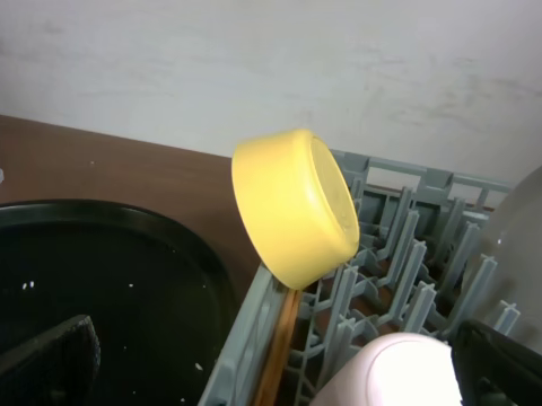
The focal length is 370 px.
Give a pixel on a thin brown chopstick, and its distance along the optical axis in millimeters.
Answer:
[278,337], 271 millimeters

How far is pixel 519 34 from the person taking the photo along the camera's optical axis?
0.487m

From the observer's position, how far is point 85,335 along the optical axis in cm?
9.0

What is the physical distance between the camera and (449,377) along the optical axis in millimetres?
138

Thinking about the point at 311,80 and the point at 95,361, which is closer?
the point at 95,361

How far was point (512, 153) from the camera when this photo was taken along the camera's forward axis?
55.4cm

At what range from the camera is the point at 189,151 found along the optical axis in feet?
2.145

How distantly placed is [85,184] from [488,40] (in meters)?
0.592

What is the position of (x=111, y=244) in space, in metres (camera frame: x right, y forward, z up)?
(-0.171, 0.392, -0.044)

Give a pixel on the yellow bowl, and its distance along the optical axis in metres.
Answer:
(296, 209), 0.203 metres

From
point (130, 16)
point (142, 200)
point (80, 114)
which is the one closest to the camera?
point (142, 200)

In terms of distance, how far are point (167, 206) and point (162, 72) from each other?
0.856ft

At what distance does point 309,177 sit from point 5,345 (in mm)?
263

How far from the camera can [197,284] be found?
0.352 meters

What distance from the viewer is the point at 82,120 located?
681 millimetres

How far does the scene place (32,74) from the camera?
66.3 centimetres

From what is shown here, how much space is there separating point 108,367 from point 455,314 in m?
0.286

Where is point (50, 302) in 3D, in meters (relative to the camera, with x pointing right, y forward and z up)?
(-0.191, 0.314, -0.086)

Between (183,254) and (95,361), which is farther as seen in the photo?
(183,254)
